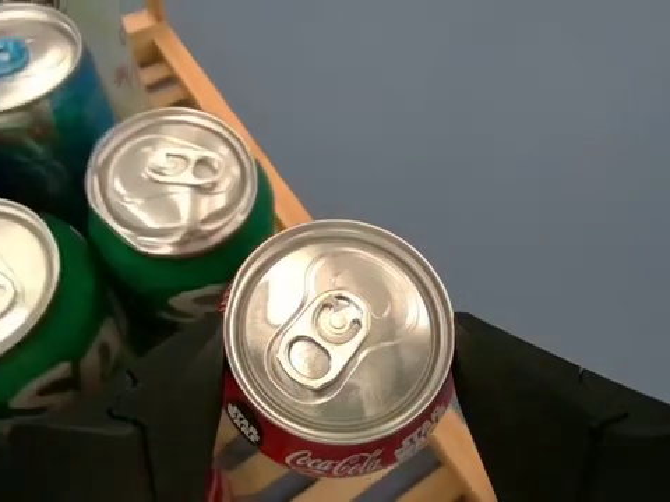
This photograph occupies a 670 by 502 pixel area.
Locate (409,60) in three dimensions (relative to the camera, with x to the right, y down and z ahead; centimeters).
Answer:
(5.9, -15.3, 37.0)

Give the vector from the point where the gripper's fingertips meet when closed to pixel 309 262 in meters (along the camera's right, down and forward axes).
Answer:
(-0.007, -0.017, 0.000)

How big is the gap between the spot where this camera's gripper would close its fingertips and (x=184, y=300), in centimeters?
5.7

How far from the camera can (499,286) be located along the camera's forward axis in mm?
285

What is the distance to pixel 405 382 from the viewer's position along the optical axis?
3.94 inches

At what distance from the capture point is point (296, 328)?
0.102 meters

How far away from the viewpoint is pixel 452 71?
0.369m

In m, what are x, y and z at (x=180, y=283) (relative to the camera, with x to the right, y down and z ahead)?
(-0.047, 0.010, 0.135)

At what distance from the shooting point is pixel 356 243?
0.372 feet

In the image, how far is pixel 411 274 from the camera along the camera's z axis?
11.1 centimetres

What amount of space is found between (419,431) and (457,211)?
224 mm

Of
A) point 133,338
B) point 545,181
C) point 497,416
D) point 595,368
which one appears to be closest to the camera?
point 497,416

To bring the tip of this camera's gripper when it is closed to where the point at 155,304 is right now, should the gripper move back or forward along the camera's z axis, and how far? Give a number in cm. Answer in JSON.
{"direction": "forward", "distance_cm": 3.1}

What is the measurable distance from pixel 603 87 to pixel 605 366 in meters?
0.236

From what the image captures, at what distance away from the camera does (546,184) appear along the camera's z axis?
0.327m

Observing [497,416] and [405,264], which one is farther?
[405,264]

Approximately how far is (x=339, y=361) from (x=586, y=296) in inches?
9.59

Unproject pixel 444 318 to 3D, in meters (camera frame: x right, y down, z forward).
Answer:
(0.025, 0.016, 0.106)

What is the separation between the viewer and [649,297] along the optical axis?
295mm

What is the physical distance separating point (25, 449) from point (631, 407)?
0.242ft

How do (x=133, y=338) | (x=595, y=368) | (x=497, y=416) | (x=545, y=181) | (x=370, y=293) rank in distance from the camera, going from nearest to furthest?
(x=497, y=416) → (x=370, y=293) → (x=133, y=338) → (x=595, y=368) → (x=545, y=181)

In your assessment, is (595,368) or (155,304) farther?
(595,368)

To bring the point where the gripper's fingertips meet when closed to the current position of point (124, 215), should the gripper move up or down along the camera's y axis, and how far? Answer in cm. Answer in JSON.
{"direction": "up", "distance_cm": 3.1}

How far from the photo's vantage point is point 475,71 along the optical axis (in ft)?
1.222

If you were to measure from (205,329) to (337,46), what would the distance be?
12.99 inches

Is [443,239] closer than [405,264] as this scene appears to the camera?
No

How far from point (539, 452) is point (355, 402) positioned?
0.119ft
